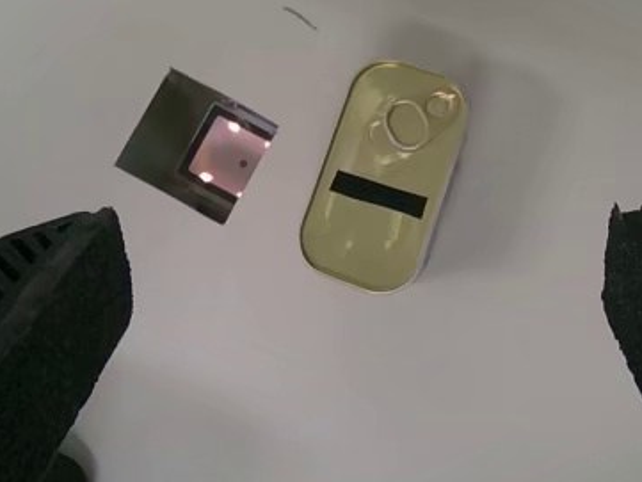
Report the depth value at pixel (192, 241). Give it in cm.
About 37.2 cm.
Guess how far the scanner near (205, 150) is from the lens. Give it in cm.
About 37.4 cm.
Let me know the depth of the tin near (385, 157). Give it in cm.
About 30.0 cm.
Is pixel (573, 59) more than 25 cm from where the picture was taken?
Yes.
